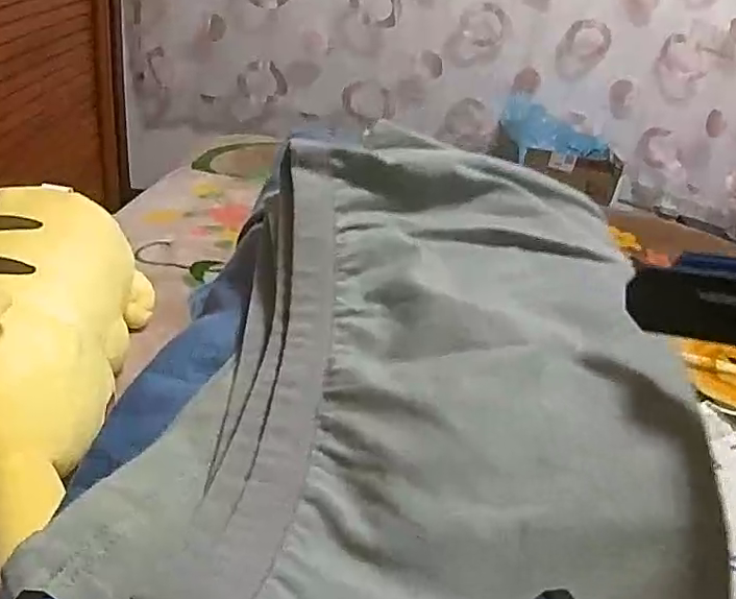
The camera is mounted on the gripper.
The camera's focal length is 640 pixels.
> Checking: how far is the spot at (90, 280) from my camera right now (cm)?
46.1 centimetres
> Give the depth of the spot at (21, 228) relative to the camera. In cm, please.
46.2 centimetres
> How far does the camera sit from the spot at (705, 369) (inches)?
30.4 inches
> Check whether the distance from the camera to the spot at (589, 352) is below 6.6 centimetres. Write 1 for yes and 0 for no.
0
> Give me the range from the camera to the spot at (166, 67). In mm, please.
1660 millimetres
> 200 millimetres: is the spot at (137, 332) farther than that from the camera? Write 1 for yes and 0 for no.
1
